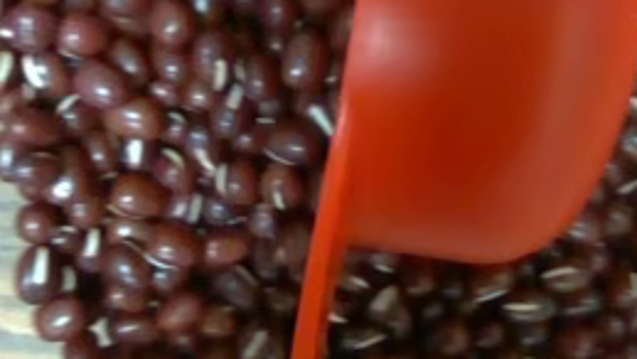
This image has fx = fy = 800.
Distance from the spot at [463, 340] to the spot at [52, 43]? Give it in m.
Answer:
About 0.076 metres.
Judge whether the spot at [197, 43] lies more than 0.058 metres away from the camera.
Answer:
Yes.
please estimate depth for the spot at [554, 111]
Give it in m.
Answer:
About 0.093 metres.
